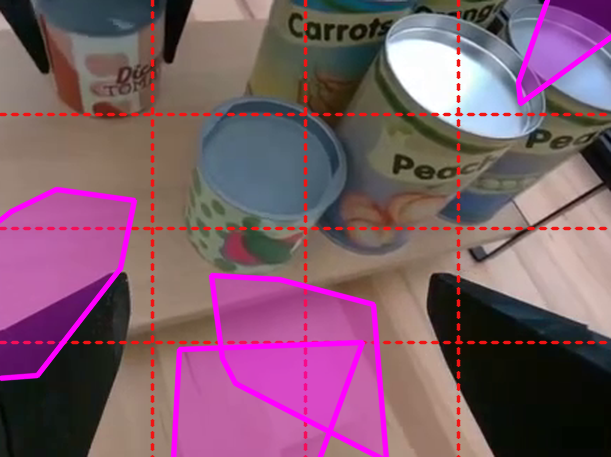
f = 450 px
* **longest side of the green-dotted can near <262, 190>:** 0.079 metres
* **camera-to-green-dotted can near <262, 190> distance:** 0.184 metres
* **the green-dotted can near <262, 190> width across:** 0.055 metres
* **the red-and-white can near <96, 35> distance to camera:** 0.203 metres
